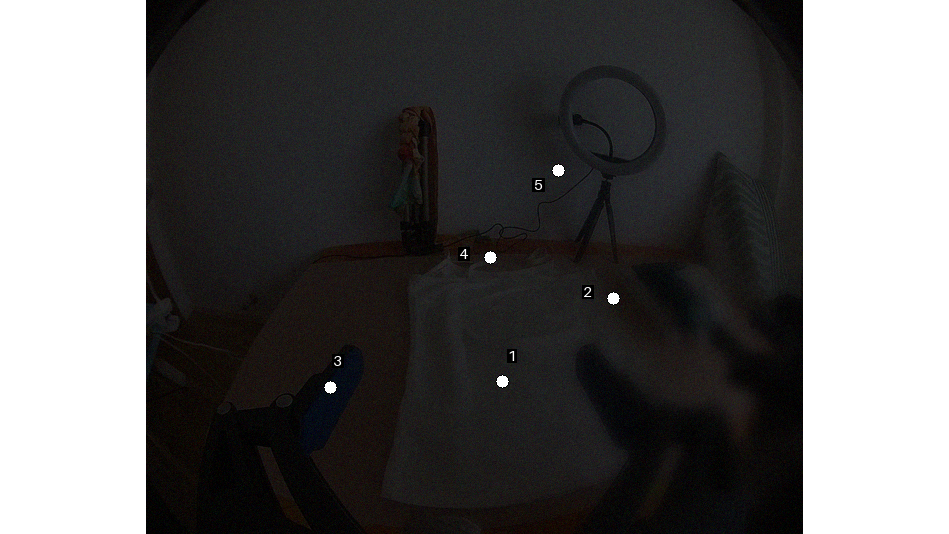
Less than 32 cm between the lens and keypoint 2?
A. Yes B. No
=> B
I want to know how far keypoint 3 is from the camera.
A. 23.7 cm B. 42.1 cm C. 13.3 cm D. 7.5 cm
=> D
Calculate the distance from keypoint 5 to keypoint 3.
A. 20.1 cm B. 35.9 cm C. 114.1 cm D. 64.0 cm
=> D
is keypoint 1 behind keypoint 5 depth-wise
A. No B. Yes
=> A
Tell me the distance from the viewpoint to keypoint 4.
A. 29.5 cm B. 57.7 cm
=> B
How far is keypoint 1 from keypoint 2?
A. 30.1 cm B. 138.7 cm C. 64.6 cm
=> A
